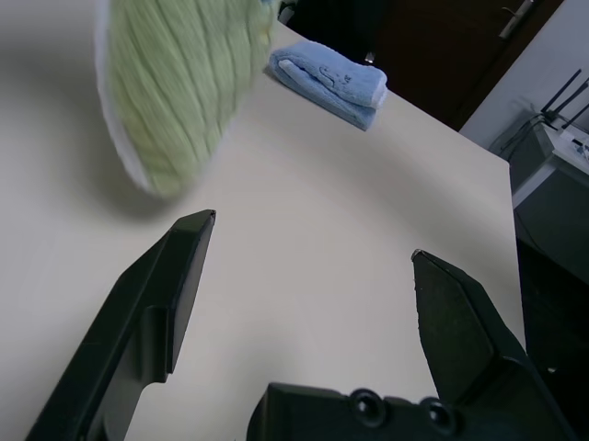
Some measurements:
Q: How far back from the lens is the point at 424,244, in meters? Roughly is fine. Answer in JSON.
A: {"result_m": 0.37}
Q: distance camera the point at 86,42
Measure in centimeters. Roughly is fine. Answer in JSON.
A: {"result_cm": 40}
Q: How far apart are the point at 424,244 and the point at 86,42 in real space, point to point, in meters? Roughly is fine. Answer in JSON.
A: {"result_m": 0.42}
